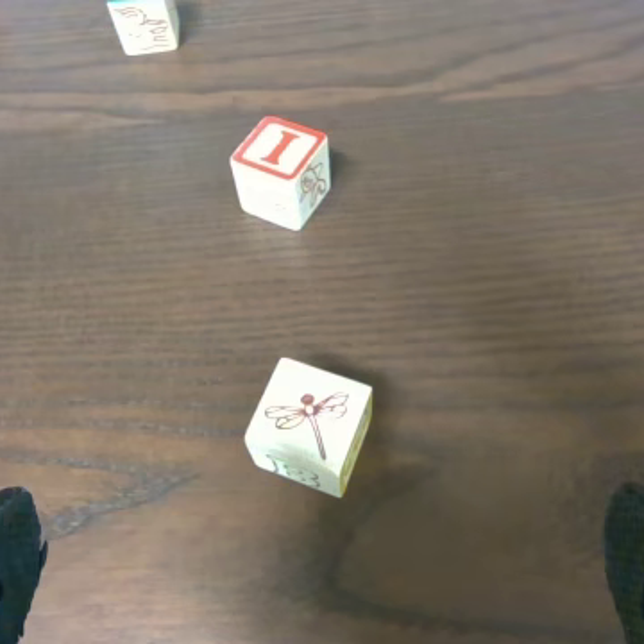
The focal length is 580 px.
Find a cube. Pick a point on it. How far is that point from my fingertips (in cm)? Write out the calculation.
Where the fingertips would meet: at (311, 532), depth ≈ 9.5 cm
Cube: at (308, 426), depth ≈ 17.1 cm
Ahead = object depth - fingertip depth = 17.1 - 9.5 = 7.6 cm
Right of the fingertips ≈ -0.1 cm
Down from the fingertips ≈ -0.3 cm
Straight-line distance = √(ahead² + right² + down²) = √(7.6² + (-0.1)² + (-0.3)²) = 7.6 cm
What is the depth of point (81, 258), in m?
0.25
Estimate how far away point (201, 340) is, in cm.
22.2
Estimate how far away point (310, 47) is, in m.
0.31
